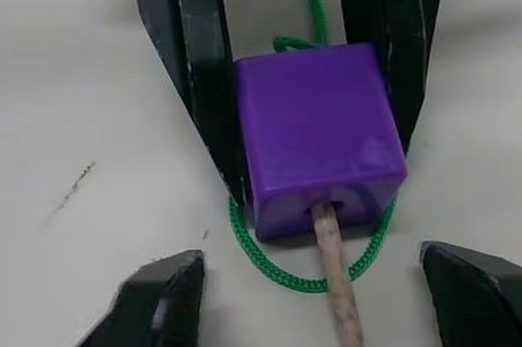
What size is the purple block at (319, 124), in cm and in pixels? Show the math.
Real size ≈ 3.0 cm
Edges: (309, 50), (331, 201)
Size in the image = √((331 - 309)² + (201 - 50)²) = 153 px
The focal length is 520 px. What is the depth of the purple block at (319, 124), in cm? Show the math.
Depth = focal length × real size / size in the image = 520 × 3.0 / 153 = 10.2 cm
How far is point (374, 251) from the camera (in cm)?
10.9
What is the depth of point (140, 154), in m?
0.119
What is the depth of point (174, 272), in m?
0.088
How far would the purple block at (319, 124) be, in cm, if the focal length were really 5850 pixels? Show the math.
Depth = focal length × real size / size in the image = 5850 × 3.0 / 153 = 114.7 cm
